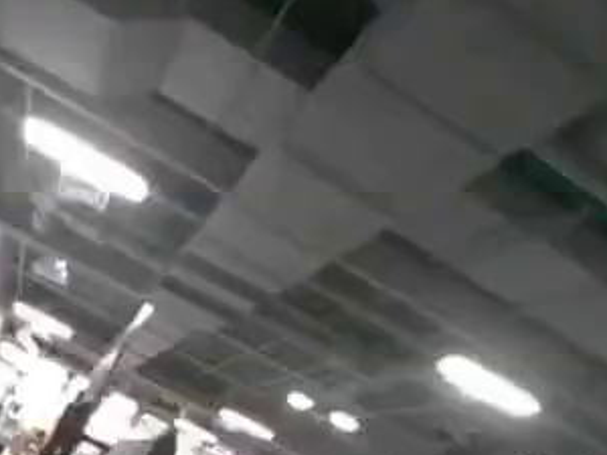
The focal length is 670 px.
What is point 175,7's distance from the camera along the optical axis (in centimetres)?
472.6

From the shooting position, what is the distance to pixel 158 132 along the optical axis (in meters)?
6.115

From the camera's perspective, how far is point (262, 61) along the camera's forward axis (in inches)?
184.07

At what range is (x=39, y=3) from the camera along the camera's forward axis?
4.811 m

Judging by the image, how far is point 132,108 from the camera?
6116 mm

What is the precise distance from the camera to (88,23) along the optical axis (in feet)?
15.616
